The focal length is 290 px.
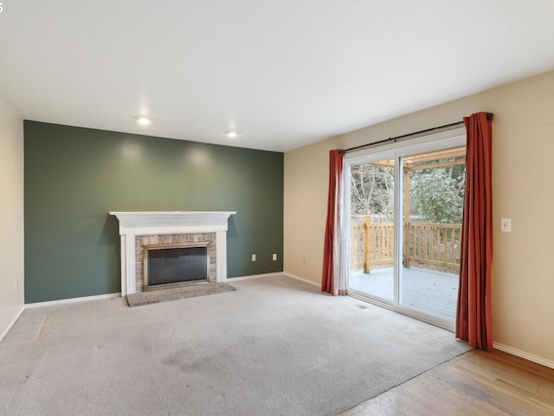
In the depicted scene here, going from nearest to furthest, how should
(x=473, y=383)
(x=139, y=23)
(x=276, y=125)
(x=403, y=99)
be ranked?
(x=139, y=23) < (x=473, y=383) < (x=403, y=99) < (x=276, y=125)

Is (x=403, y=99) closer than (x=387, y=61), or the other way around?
(x=387, y=61)

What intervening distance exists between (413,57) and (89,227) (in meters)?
4.42

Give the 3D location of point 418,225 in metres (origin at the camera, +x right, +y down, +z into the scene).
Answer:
(1.78, 0.21, 3.69)

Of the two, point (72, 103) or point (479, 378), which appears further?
point (72, 103)

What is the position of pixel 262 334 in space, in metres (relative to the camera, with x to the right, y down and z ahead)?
(-0.15, 1.32, 3.02)

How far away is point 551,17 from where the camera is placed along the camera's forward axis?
180 centimetres

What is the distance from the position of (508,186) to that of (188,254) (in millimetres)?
4296

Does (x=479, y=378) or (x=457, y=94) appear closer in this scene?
(x=479, y=378)

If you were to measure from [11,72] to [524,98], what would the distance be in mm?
4504

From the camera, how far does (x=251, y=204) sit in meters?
5.49

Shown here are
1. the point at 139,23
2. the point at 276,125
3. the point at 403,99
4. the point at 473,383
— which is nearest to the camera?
the point at 139,23

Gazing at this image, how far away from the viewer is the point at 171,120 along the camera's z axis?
3.82 m

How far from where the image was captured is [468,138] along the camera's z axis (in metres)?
2.91

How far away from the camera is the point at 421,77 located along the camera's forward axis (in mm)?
2606

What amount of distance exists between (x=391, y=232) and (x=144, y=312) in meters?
3.45

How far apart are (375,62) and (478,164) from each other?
146 cm

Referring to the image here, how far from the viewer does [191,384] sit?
2.13m

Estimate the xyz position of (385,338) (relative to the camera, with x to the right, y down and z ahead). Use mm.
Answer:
(1095, 1314, 2956)

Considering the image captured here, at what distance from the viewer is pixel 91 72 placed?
2467mm

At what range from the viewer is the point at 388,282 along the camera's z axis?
4.68m

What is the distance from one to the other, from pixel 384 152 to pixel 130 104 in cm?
320

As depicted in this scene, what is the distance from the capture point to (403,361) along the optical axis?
2.50m
